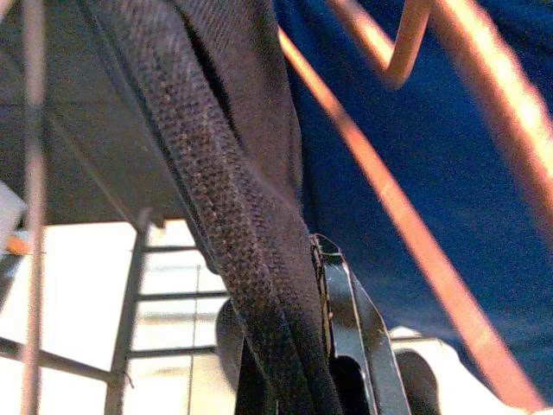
Operator: Where along the depth axis is the spot at <143, 285>, counting from the camera? (in inches) Tell me briefly.
Robot: The spot at <143, 285> has a depth from the camera of 32.4 in.
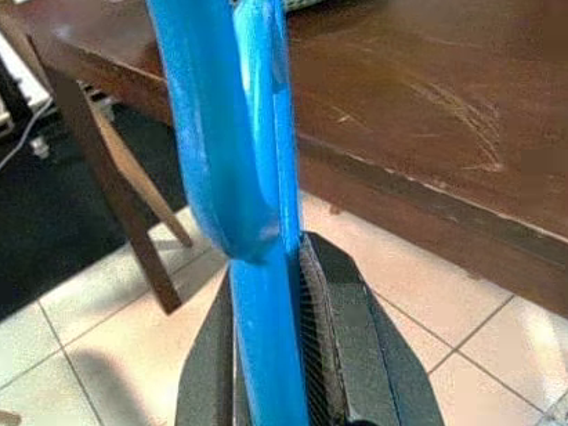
Operator: Where along the depth axis is the spot at <131, 298>, counting from the camera? (in inches) Tell me briefly.
Robot: The spot at <131, 298> has a depth from the camera of 48.8 in.
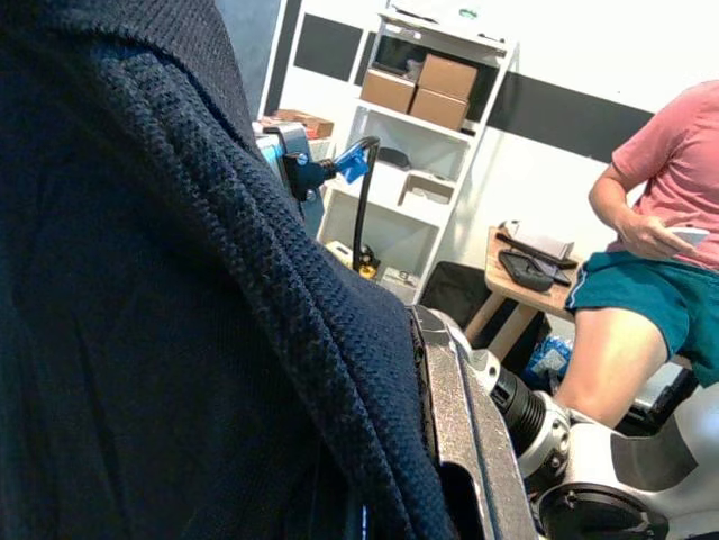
Operator: Where along the depth axis is the spot at <410, 333>, counting from the camera? (in inches) Tell me briefly.
Robot: The spot at <410, 333> has a depth from the camera of 3.3 in.
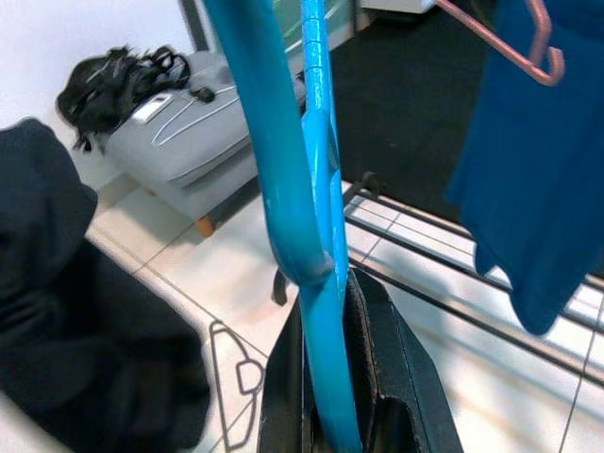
Operator: Where along the depth axis is the spot at <166, 127>, counting from the camera? (in inches) Tell me briefly.
Robot: The spot at <166, 127> has a depth from the camera of 43.2 in.
